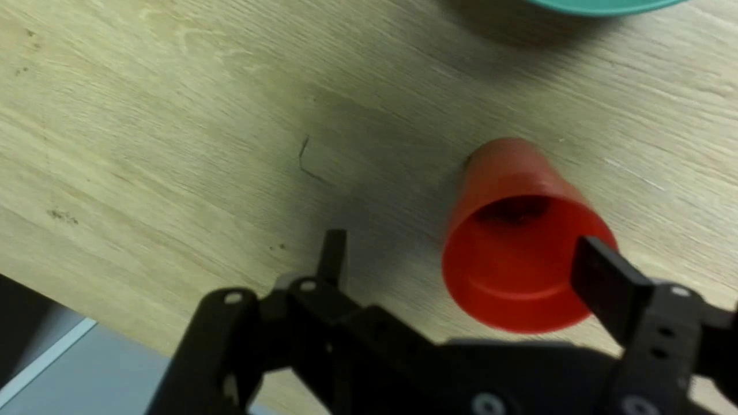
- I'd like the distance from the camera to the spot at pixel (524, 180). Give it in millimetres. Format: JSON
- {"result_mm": 187}
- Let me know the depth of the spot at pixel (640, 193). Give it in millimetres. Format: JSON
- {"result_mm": 267}
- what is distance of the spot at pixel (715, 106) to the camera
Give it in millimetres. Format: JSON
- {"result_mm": 238}
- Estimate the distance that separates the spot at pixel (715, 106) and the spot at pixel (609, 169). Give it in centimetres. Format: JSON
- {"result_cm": 6.1}
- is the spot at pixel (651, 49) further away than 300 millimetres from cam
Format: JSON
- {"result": false}
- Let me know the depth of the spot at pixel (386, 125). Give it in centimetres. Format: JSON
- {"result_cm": 28.1}
